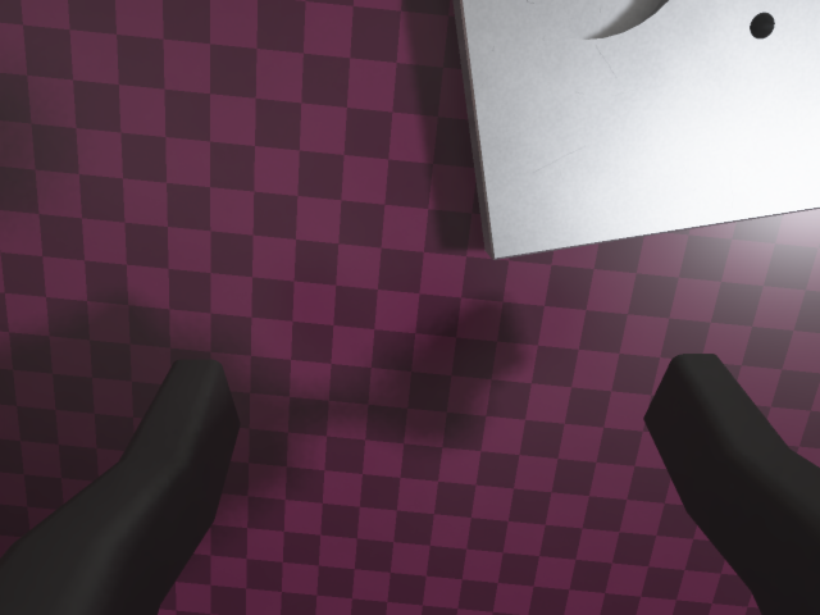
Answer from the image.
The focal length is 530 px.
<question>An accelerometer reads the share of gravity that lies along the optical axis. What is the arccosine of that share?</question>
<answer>~15 deg.</answer>
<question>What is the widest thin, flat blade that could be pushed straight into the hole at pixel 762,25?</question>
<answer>~0.5 cm.</answer>
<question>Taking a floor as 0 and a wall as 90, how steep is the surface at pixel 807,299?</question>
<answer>~0 deg.</answer>
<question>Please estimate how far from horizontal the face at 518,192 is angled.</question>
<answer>~0 deg.</answer>
